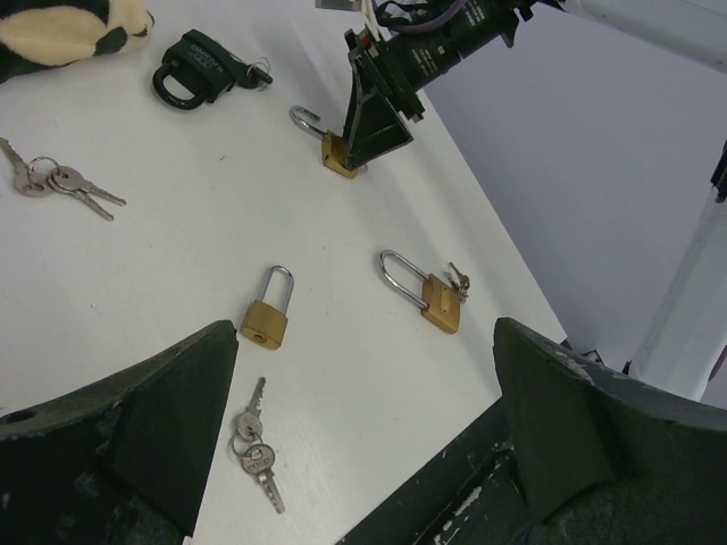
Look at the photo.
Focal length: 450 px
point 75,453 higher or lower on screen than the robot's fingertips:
lower
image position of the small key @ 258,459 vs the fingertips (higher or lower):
lower
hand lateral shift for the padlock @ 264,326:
left by 7.2cm
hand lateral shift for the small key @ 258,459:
left by 6.7cm
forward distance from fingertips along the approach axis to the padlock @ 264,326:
8.9cm
